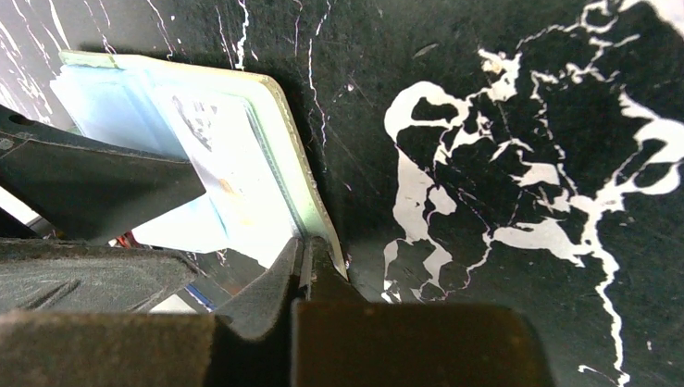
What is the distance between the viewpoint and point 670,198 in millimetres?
69

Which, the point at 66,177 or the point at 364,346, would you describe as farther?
the point at 66,177

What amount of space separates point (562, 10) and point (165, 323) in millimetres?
69

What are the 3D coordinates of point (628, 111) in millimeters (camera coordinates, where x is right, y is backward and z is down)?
(45, -65, -13)

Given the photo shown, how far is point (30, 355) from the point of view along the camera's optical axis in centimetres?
3.0

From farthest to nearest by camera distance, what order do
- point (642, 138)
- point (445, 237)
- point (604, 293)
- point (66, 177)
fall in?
1. point (66, 177)
2. point (445, 237)
3. point (604, 293)
4. point (642, 138)

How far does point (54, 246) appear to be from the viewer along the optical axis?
118mm

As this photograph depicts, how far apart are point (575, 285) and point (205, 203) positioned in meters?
0.161

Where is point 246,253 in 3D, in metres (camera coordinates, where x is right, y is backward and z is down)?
(-0.047, -0.194, 0.029)

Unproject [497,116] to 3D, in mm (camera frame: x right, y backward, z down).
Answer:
(30, -79, -15)

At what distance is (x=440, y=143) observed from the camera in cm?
9.2

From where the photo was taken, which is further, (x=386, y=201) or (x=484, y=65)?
(x=386, y=201)

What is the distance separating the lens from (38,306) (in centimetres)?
12.3

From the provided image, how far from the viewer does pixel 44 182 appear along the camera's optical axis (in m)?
0.159

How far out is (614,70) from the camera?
0.063 m

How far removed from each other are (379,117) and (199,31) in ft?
0.217

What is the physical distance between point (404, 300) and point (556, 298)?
53 mm

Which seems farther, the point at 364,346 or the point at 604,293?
the point at 604,293

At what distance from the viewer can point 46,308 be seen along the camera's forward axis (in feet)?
0.408

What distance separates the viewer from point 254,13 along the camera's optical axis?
10.3 centimetres

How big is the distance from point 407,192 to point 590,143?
0.045 m

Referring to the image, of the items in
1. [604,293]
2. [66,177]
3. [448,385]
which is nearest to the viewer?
[448,385]

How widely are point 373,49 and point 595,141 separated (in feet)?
0.152
